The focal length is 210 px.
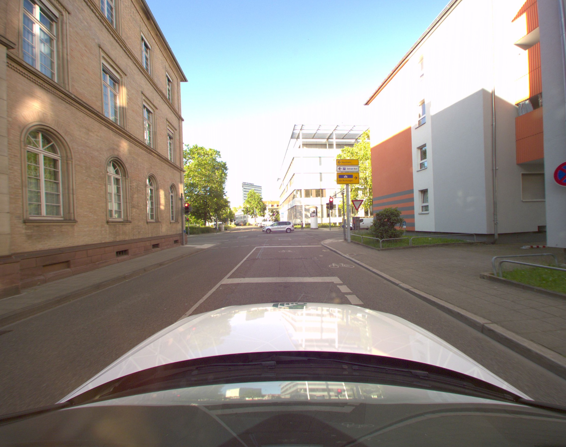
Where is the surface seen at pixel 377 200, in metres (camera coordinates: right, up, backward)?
(8.07, 1.90, -18.93)

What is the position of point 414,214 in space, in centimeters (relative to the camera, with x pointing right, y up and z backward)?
(866, 52, -1442)

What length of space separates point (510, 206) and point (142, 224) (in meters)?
18.1

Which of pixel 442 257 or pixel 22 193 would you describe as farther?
pixel 442 257

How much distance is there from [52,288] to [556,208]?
13.1 meters

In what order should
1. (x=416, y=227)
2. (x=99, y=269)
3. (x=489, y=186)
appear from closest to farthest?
(x=99, y=269) < (x=489, y=186) < (x=416, y=227)

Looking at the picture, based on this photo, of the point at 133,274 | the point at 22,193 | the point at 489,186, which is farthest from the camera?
the point at 489,186

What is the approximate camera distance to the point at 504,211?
388 inches

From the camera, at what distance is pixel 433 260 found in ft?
23.1

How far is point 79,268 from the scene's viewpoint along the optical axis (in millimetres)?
7109

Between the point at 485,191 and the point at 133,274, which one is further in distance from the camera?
the point at 485,191

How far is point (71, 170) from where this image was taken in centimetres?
710

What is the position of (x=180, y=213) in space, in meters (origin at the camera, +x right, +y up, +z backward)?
(-8.33, 0.70, -16.53)

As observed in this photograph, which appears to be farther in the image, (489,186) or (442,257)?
(489,186)

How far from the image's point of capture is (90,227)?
778 cm

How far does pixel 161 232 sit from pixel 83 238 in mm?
5896

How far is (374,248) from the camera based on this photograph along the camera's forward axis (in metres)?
10.5

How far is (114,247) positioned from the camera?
29.3 ft

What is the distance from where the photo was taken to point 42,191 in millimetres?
6349

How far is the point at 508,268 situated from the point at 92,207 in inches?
507

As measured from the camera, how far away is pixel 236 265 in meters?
7.78

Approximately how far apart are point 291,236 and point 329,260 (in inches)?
547

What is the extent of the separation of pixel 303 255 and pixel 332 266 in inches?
107
